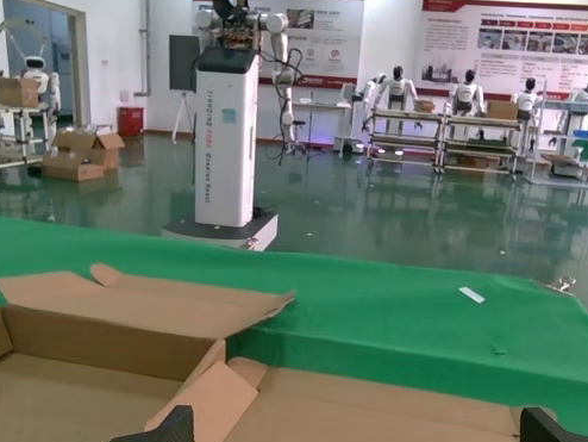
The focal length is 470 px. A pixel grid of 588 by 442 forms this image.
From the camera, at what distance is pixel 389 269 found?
0.766 metres

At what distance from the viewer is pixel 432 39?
603.0 centimetres

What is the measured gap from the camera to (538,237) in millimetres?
3570

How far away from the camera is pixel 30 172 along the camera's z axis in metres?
4.866

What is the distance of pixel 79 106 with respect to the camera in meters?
6.199

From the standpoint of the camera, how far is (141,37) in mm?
6843

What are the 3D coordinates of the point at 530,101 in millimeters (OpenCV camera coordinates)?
(2839, -1432, 5425)

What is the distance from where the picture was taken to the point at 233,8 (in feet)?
8.335

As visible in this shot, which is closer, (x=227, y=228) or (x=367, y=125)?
(x=227, y=228)

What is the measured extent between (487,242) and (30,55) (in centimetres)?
533.3

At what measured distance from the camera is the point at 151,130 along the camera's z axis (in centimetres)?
714.6

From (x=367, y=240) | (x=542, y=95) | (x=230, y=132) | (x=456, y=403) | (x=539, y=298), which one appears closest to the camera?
(x=456, y=403)

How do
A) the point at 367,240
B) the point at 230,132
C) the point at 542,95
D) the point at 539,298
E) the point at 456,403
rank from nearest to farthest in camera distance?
the point at 456,403 → the point at 539,298 → the point at 230,132 → the point at 367,240 → the point at 542,95

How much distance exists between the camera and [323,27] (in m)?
6.201

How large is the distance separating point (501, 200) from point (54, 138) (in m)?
4.637

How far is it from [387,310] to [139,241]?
475 mm

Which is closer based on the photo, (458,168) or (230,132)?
(230,132)

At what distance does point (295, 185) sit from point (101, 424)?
14.501 ft

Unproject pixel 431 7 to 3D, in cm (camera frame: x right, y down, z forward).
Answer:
(178.5, -276.4, 593.8)

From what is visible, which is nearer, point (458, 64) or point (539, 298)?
point (539, 298)

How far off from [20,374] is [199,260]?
0.354m

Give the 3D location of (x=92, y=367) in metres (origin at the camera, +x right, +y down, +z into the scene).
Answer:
(-0.208, 0.151, 0.491)

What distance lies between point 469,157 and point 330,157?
1778 millimetres
